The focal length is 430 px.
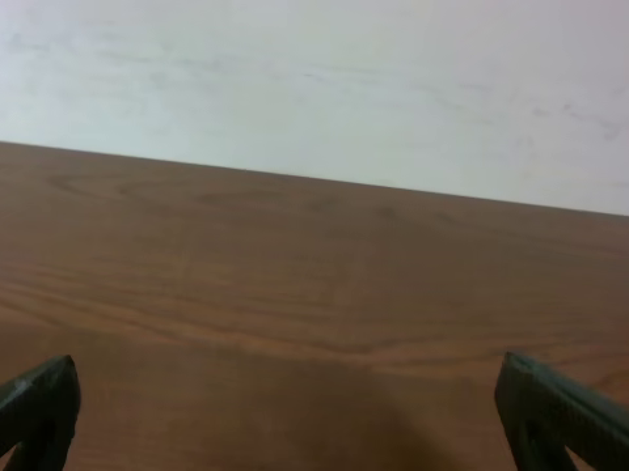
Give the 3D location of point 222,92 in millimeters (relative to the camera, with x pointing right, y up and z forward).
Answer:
(-124, 192, 559)

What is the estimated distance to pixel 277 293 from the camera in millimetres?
384

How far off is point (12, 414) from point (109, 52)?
0.58 m

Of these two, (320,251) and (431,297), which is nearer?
(431,297)

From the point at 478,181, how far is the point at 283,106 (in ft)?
0.96

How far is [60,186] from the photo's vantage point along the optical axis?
50.3 centimetres

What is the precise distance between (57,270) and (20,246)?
6.0 cm

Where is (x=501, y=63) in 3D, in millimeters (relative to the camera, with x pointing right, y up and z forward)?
(230, 213, 539)

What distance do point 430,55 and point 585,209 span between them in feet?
1.05

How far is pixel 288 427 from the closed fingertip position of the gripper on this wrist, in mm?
198

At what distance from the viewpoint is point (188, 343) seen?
31.9cm

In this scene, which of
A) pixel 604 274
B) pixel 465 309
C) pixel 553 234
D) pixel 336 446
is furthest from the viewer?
pixel 553 234

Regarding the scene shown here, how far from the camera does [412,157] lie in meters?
0.60

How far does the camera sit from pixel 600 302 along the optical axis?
440mm

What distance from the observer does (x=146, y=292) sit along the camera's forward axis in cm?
36.1

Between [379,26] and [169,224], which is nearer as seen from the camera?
[169,224]

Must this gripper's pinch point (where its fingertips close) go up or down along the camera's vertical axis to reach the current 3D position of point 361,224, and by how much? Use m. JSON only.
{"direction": "up", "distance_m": 0.048}

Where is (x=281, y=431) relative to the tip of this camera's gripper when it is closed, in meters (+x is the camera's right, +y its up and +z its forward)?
(-0.014, -0.090, 0.174)

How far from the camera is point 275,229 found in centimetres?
48.0

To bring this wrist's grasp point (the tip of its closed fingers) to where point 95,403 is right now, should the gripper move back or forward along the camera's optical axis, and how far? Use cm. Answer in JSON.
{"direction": "forward", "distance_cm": 16.9}

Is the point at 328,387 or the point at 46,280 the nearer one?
the point at 328,387

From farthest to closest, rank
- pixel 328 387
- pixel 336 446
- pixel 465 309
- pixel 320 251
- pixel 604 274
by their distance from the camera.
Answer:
pixel 604 274, pixel 320 251, pixel 465 309, pixel 328 387, pixel 336 446

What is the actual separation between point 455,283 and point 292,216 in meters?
0.20

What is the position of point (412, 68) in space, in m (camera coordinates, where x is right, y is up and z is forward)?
(0.122, 0.211, 0.543)

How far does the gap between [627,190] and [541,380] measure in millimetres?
666

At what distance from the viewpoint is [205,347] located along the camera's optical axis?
0.32 m

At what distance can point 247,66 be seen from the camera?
543 millimetres
